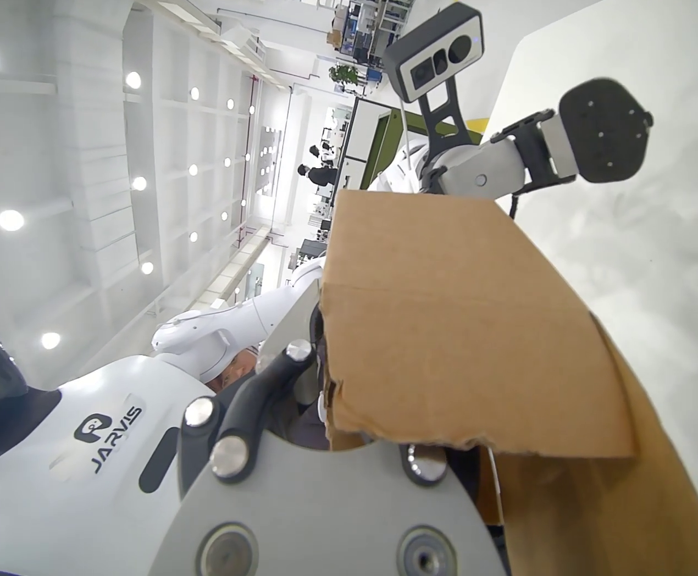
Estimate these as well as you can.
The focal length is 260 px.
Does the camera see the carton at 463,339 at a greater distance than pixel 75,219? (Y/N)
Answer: N.
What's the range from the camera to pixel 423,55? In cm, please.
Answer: About 16.6 centimeters.
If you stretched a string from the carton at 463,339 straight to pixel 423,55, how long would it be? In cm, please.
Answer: Close to 20.3 centimeters.
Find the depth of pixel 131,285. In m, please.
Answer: Around 4.372 meters.
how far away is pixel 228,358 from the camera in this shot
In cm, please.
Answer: Pixel 228,358 sits about 52.6 centimeters away.
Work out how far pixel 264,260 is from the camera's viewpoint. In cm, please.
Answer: 675.5 centimeters or so.
